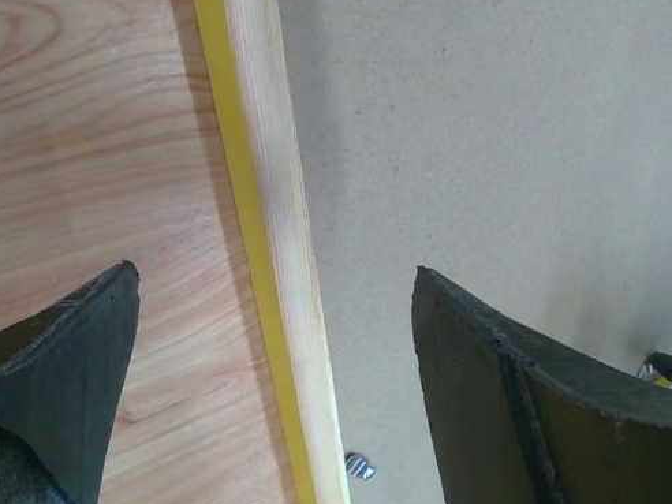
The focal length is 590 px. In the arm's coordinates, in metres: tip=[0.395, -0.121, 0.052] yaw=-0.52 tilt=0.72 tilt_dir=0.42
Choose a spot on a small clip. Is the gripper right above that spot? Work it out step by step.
Small clip: pixel (358, 466)
Going straight down, the gripper lands at: (209, 224)
Error right in the image: about 0.064 m
Error up in the image: about -0.120 m
Image right, in the arm's axes = (cos(yaw), sin(yaw)) = (cos(-0.52), sin(-0.52)) = (0.868, -0.497)
Image up, in the arm's axes = (-sin(yaw), cos(yaw)) = (0.497, 0.868)
Move = error right * image right + error up * image up = 0.064 * (0.868, -0.497) + (-0.120) * (0.497, 0.868) = (-0.004, -0.136) m
Target = tip + move = (0.395, -0.121) + (-0.004, -0.136) = (0.391, -0.257) m
Distance to move = sqrt((-0.004)^2 + (-0.136)^2) = 0.136 m
Lined up (within 0.02 m)? 0.136 >= 0.02, so no
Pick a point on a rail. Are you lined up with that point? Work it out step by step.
Rail: pixel (261, 149)
Going straight down, the gripper lands at: (209, 224)
Error right in the image: about 0.010 m
Error up in the image: about 0.027 m
Image right, in the arm's axes = (cos(yaw), sin(yaw)) = (cos(-0.52), sin(-0.52)) = (0.868, -0.497)
Image up, in the arm's axes = (-sin(yaw), cos(yaw)) = (0.497, 0.868)
Move = error right * image right + error up * image up = 0.010 * (0.868, -0.497) + 0.027 * (0.497, 0.868) = (0.022, 0.018) m
Target = tip + move = (0.395, -0.121) + (0.022, 0.018) = (0.417, -0.103) m
Distance to move = sqrt(0.022^2 + 0.018^2) = 0.028 m
Lined up (within 0.02 m)? 0.028 >= 0.02, so no
